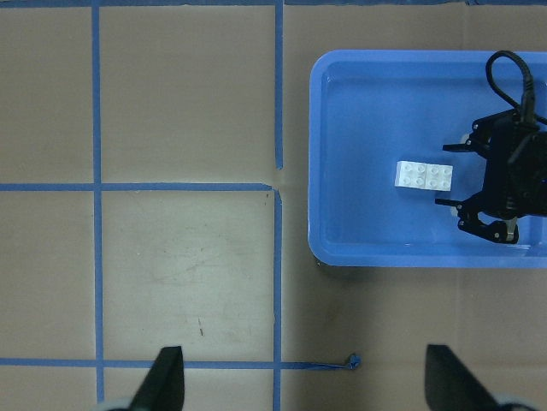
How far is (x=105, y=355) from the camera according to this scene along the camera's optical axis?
0.543m

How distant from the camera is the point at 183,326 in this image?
1.766 feet

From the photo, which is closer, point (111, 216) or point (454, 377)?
point (454, 377)

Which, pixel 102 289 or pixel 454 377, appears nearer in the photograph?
pixel 454 377

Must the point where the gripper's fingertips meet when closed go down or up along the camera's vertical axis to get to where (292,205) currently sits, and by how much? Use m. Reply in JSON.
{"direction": "up", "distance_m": 0.058}

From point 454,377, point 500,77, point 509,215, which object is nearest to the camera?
point 454,377

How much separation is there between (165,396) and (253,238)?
40.9 centimetres

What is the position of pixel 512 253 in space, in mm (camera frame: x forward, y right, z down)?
(499, 298, 61)

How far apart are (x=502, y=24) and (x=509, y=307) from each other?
37.1 centimetres

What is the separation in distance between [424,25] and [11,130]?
1.853 feet

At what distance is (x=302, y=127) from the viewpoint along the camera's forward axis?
521 mm

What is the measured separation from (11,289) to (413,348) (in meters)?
0.553

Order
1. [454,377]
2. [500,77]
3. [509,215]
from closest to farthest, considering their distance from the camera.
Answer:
[454,377], [509,215], [500,77]

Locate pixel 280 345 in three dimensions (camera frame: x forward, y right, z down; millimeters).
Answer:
(536, 5, 191)

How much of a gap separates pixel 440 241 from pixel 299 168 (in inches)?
8.32

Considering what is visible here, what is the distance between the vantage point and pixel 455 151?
508 millimetres

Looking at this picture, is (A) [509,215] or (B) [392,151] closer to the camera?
(A) [509,215]

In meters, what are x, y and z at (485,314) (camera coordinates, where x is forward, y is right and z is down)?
(0.527, 0.278, 0.147)

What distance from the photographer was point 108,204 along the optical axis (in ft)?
1.748

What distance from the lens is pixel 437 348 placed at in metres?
0.138

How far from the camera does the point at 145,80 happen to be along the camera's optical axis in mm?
523

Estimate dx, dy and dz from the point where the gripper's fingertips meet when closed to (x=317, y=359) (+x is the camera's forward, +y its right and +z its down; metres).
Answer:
(0.375, 0.043, 0.151)

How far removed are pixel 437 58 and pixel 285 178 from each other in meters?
0.233

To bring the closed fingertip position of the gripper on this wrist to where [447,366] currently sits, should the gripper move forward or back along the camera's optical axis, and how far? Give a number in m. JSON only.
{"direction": "back", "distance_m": 0.032}

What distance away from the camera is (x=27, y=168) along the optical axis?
1.747 feet

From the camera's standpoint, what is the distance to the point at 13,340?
54.4 centimetres

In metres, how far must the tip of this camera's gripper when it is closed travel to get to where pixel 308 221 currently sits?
0.334
